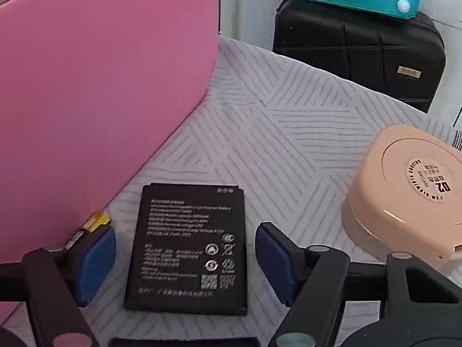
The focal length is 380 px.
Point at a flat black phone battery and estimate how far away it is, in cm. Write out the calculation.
Position in the image: (188, 246)
Edge pixels: (133, 246), (246, 251)
Span in pixels = sqrt((246 - 133)^2 + (251 - 246)^2) = 113 px
Real span: about 5.0 cm
Distance from the camera = focal length * real span / span in pixels = 380 * 5.0 / 113 = 16.8 cm
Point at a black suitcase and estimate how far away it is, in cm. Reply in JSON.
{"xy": [361, 51], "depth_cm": 66.4}
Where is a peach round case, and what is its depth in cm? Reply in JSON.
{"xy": [417, 188], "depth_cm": 15.3}
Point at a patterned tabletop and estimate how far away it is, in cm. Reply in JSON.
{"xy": [290, 122], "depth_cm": 22.9}
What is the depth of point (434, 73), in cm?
61.4
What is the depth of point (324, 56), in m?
0.71
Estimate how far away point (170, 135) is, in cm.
22.0
